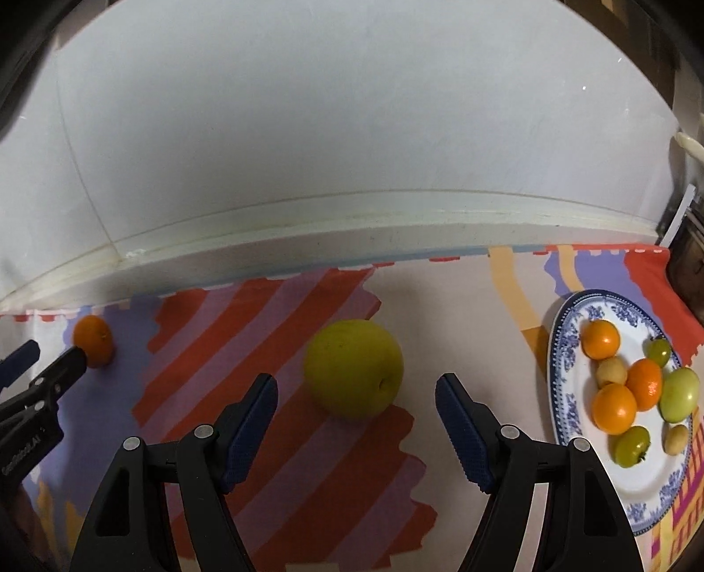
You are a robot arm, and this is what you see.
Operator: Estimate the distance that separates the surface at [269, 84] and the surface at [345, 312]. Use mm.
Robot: 151mm
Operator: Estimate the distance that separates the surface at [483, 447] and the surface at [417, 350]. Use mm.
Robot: 97mm
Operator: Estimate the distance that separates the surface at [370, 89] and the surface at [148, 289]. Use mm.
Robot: 220mm
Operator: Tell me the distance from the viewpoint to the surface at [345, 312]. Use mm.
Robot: 181mm
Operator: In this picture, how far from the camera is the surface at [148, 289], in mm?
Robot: 182mm
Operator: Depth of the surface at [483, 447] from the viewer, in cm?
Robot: 6.4cm
